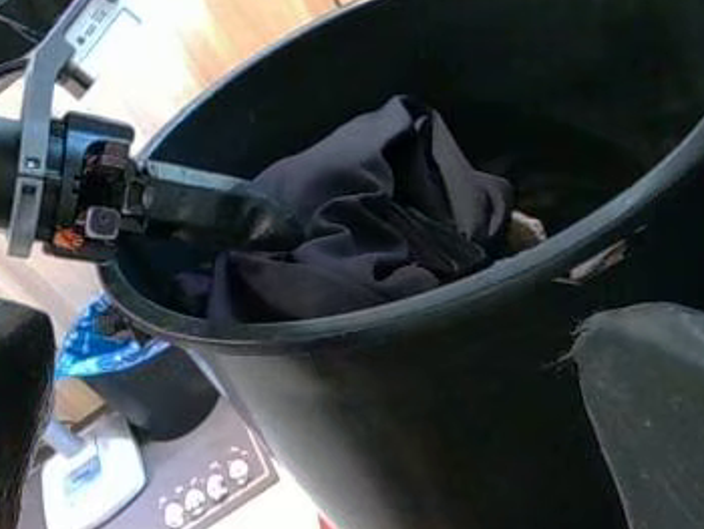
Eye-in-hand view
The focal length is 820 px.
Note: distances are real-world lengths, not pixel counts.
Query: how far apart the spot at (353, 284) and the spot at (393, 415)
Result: 94 mm.
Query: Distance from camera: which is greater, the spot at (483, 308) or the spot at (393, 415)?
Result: The spot at (393, 415).
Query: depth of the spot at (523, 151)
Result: 540 mm.
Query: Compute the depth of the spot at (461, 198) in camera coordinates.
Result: 484 mm.
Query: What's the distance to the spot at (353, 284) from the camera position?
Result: 382 mm.
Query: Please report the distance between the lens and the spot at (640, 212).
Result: 268 mm.
